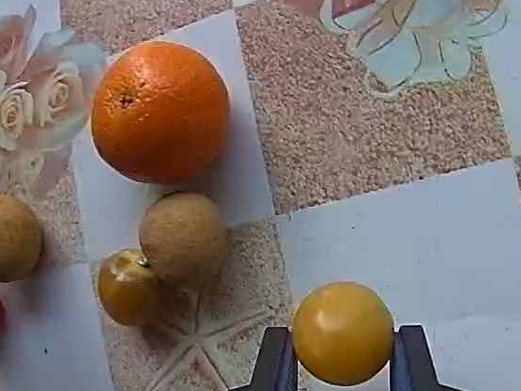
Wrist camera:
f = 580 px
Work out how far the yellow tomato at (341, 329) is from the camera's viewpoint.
about 10.9 cm
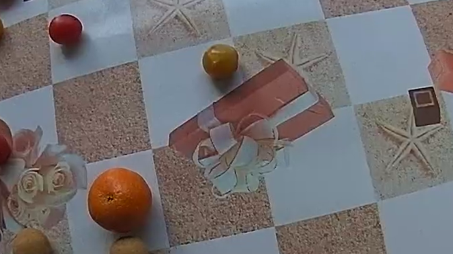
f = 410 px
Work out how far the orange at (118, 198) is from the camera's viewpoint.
about 23.2 cm
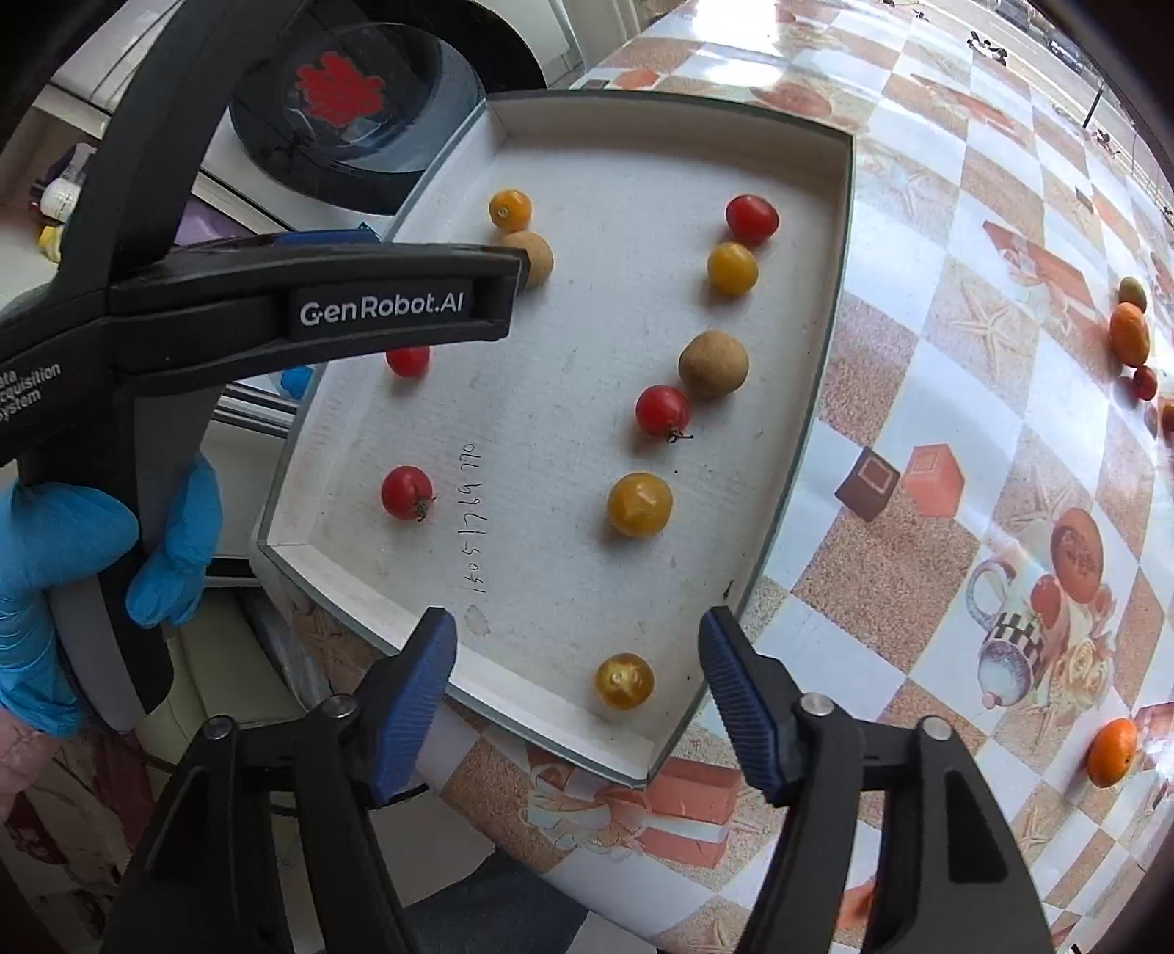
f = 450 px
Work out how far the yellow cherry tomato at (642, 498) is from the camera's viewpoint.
about 15.4 cm
